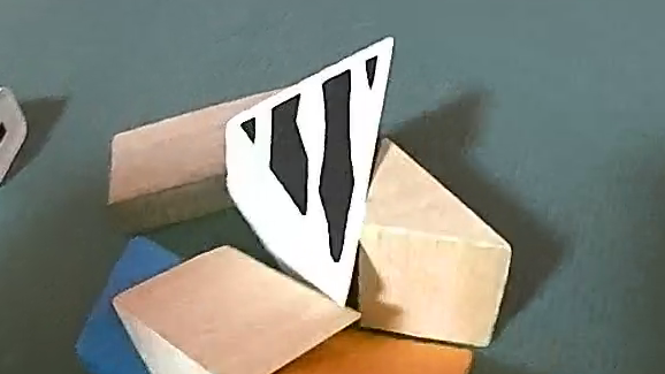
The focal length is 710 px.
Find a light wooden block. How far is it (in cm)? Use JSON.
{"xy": [432, 262], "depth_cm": 13.0}
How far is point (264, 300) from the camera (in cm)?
12.8
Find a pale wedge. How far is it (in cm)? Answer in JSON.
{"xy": [229, 325], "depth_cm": 12.2}
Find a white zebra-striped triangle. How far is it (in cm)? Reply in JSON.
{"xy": [320, 168], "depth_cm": 14.0}
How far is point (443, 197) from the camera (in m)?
0.137
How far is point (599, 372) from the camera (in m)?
0.136
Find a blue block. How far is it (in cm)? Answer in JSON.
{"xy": [111, 331], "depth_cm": 12.8}
